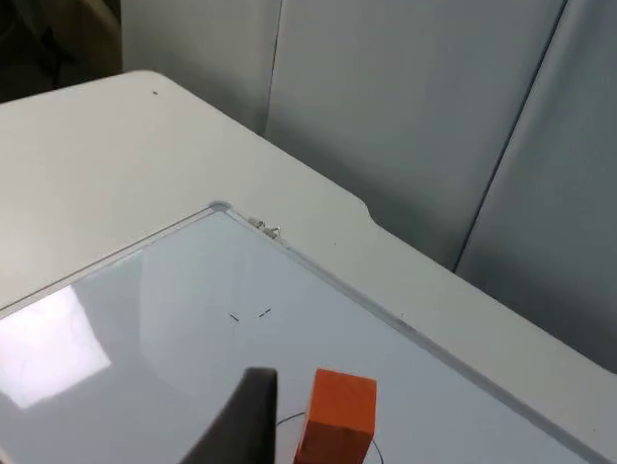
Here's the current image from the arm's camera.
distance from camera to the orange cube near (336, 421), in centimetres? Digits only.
44.1
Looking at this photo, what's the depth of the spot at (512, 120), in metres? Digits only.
0.733
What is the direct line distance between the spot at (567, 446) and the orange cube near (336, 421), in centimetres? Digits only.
28.6
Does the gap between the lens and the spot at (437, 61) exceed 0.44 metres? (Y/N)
Y.
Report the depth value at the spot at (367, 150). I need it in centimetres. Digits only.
90.3
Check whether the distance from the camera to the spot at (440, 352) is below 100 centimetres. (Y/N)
Y.
